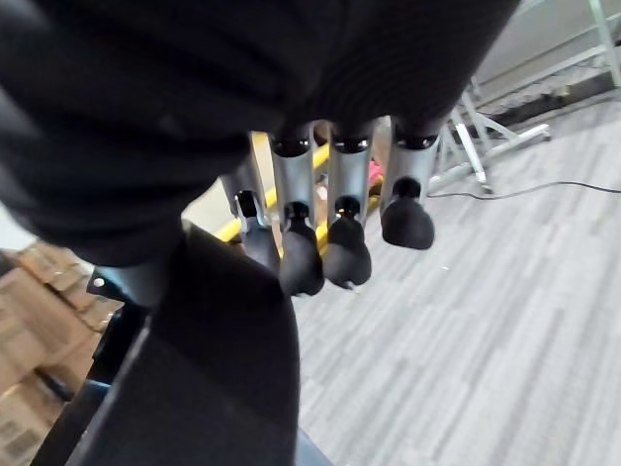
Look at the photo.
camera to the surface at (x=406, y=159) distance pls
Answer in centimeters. 11.2 centimeters
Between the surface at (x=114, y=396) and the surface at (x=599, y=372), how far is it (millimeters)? 969 millimeters
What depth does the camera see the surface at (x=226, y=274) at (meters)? 0.107 meters
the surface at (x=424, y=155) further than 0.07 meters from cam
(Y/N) Y
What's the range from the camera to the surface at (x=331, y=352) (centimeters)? 121.5 centimeters
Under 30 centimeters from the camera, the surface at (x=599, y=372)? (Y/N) N
